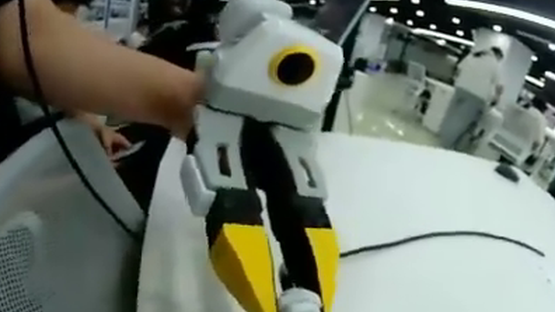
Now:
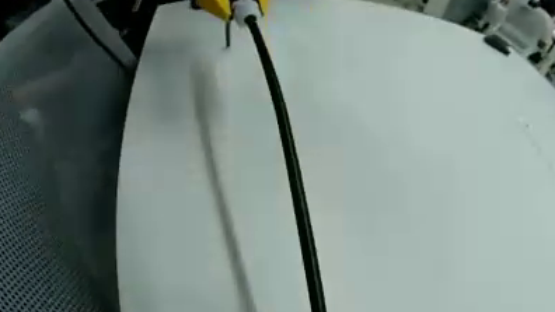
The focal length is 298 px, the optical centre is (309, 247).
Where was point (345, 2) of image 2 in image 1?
[360, 140]
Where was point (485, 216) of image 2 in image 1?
out of view
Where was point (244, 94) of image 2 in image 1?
hidden
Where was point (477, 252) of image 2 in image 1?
out of view
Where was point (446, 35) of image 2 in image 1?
[458, 169]
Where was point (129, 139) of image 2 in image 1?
out of view
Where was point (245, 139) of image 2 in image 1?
out of view
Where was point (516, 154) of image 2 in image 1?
out of view
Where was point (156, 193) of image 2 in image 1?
out of view
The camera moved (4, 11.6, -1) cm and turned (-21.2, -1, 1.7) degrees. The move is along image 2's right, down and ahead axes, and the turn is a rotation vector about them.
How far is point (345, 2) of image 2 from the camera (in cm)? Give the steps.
Same point in image 1: (360, 140)
Lens distortion: too large to triangulate
Estimated depth ≈ 53.5 cm
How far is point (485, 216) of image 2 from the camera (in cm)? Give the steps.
Same point in image 1: out of view, so can't triangulate
Estimated depth ≈ 26.0 cm
